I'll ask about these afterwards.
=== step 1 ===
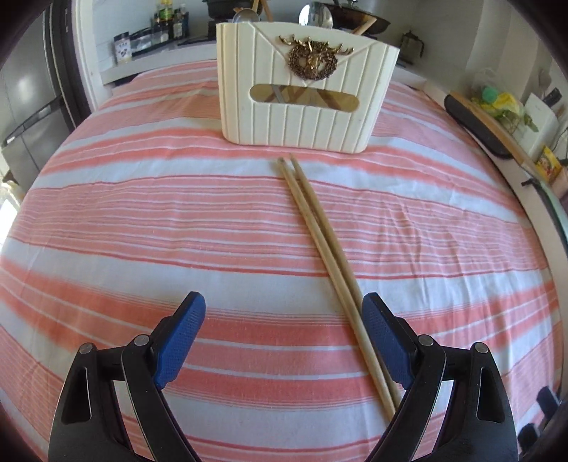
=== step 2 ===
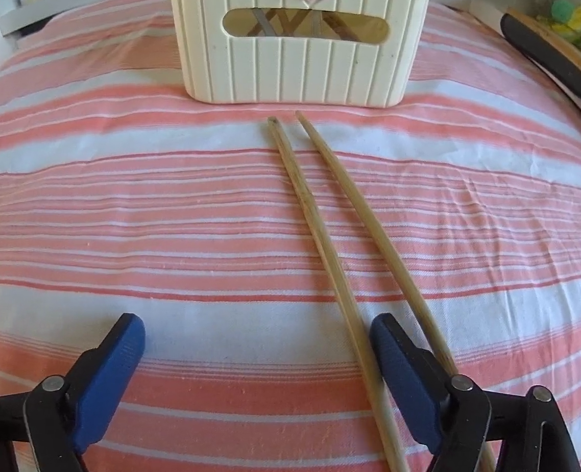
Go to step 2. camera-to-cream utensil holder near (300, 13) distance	14.2 cm
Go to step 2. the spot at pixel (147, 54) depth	22.8 cm
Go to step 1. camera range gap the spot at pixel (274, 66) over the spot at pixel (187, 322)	4.9 cm
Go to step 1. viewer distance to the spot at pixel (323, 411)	9.0 cm
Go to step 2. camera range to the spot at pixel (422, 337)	11.6 cm
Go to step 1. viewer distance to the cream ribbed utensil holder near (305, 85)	15.1 cm
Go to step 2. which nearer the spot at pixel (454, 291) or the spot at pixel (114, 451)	the spot at pixel (114, 451)
